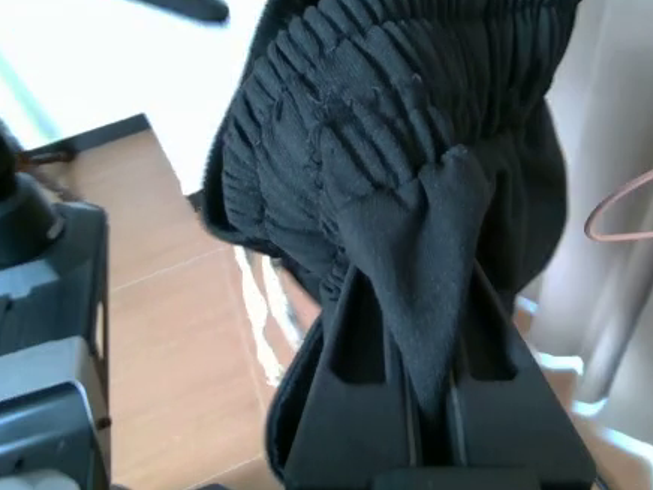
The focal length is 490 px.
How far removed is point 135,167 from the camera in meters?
2.409

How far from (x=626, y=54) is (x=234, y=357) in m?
1.274

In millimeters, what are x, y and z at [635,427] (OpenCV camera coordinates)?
(718, 426, 1037)

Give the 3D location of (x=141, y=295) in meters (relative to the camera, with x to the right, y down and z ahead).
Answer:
(-0.657, 0.185, 1.769)

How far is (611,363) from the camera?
99.1 cm

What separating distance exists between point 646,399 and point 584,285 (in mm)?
270

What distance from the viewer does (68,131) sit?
2.534m

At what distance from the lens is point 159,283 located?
70.74 inches

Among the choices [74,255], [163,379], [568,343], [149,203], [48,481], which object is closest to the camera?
[48,481]

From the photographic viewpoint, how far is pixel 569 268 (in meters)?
1.039

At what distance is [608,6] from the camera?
0.676 meters

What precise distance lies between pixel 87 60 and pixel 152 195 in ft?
2.497

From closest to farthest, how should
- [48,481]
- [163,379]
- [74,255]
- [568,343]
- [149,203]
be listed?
[48,481], [74,255], [568,343], [163,379], [149,203]

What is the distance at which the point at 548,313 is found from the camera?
117.4 cm

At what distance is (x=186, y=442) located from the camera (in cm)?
133.4

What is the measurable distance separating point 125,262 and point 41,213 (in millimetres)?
1441

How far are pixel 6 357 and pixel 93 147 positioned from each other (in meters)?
2.409

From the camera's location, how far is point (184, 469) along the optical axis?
4.211 feet

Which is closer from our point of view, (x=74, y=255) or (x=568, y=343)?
(x=74, y=255)

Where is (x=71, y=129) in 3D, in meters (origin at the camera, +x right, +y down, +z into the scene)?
(-1.282, -0.579, 2.531)

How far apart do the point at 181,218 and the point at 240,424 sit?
39.49 inches

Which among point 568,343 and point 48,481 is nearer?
point 48,481
